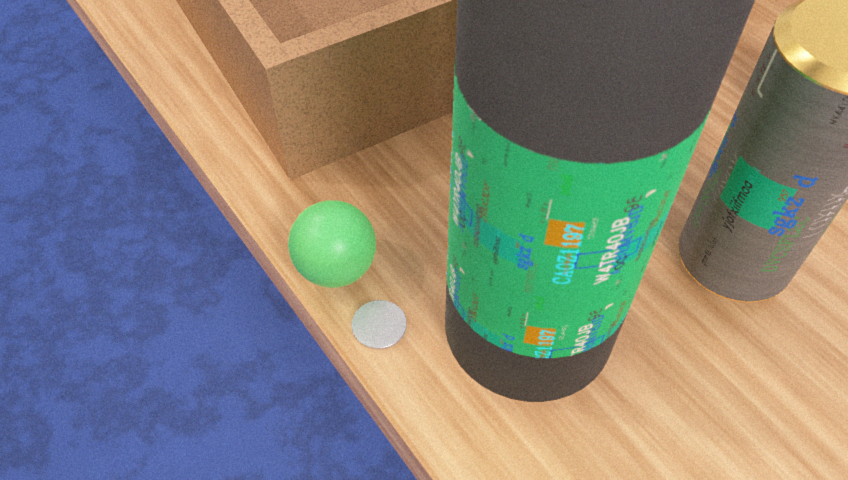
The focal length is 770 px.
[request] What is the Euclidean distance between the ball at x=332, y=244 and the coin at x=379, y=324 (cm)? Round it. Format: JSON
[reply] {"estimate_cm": 4}
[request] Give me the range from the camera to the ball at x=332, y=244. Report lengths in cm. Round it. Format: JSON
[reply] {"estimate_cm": 33}
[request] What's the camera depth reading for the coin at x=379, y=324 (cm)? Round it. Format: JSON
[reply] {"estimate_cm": 35}
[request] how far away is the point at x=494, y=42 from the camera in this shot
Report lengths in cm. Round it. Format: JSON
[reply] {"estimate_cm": 19}
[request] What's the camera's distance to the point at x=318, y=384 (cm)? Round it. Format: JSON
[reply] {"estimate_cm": 121}
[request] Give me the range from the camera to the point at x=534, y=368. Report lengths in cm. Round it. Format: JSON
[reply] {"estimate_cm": 30}
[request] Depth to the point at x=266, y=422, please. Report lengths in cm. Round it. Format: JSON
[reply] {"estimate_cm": 118}
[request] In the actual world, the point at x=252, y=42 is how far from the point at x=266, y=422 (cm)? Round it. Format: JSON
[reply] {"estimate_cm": 92}
